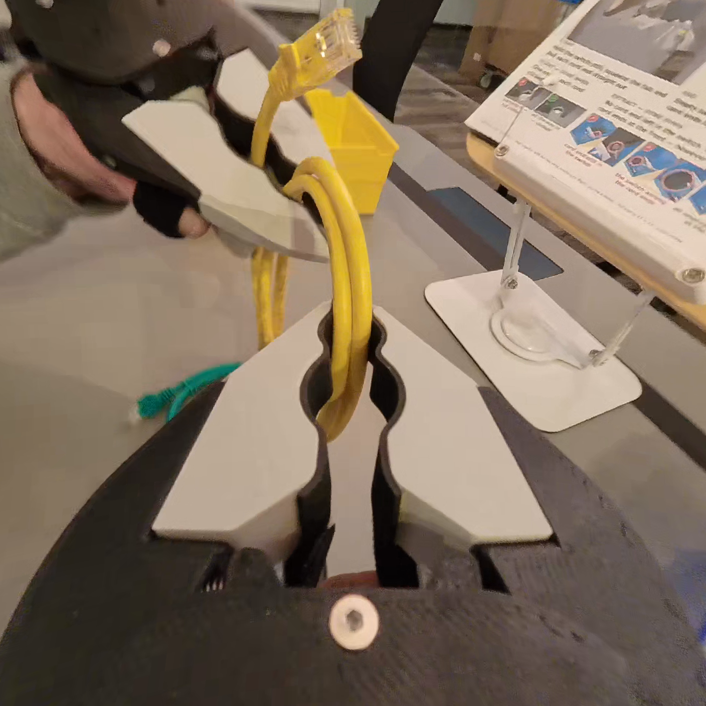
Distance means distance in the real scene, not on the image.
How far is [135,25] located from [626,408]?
493 millimetres

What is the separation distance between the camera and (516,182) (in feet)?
1.21

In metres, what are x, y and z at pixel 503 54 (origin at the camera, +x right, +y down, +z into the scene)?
(1.277, -2.523, 3.351)

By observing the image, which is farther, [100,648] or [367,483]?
[367,483]

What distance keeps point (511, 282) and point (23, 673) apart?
523mm

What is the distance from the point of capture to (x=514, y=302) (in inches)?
19.77

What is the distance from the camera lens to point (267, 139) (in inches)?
6.56

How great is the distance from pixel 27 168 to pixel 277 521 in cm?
25.0

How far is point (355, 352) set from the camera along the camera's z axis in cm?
12.3

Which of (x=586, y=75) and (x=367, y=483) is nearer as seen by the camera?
(x=367, y=483)

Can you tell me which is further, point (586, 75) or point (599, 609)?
point (586, 75)

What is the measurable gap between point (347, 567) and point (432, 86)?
4.15m

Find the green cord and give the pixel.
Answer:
[179,392]

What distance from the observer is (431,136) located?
272.7cm

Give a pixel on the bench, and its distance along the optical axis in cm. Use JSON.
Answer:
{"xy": [55, 335], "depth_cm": 37.6}

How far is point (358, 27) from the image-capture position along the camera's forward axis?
178.18 inches

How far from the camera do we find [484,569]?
61mm

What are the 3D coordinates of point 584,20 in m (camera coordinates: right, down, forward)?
(0.219, -0.314, 0.374)

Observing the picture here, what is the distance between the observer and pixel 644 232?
29.5 centimetres
